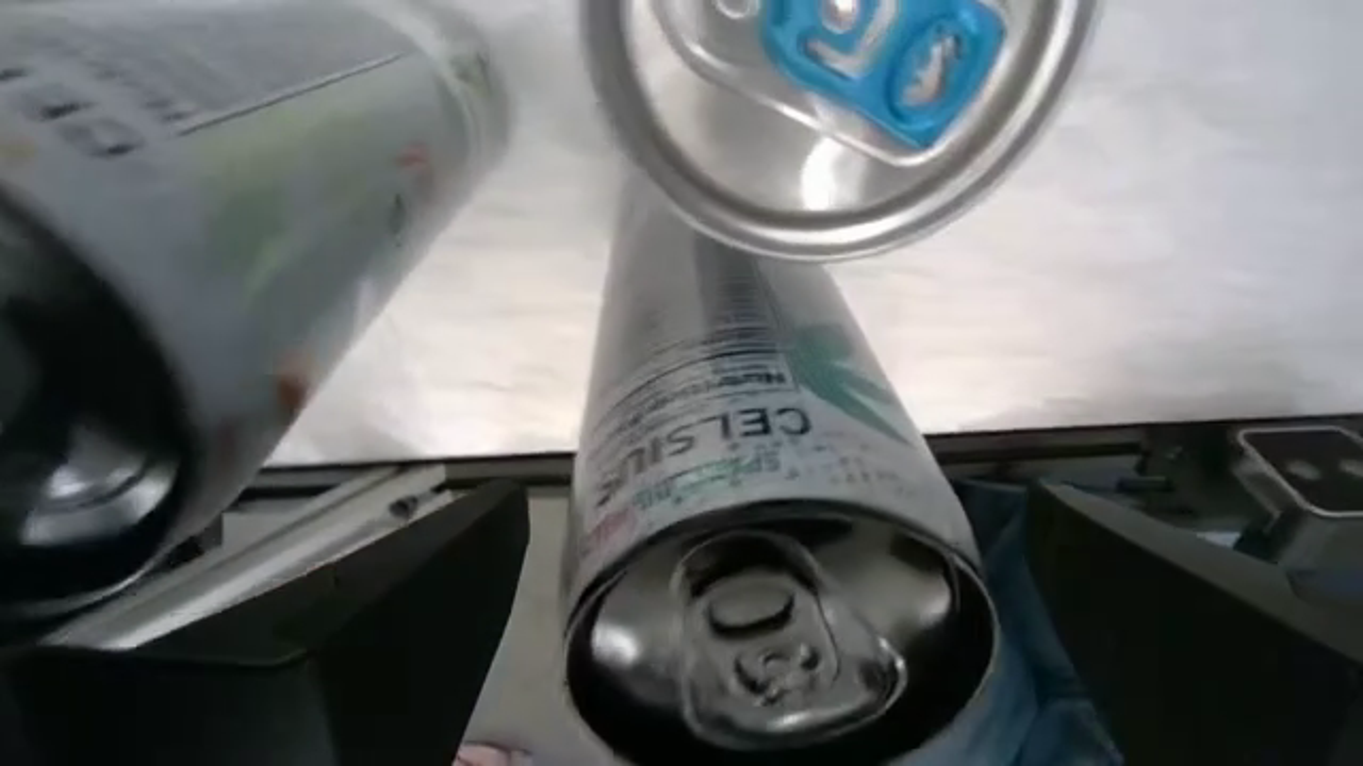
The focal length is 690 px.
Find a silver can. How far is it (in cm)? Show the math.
Position in the image: (782, 624)
Edge pixels: (573, 477), (942, 477)
Size in the image = 942 - 573 = 369 px
True size ≈ 4.8 cm
Depth = focal length · true size / size in the image = 690 · 4.8 / 369 = 9.0 cm
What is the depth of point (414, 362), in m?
0.237
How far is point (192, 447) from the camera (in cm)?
6.5
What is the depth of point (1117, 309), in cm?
23.7
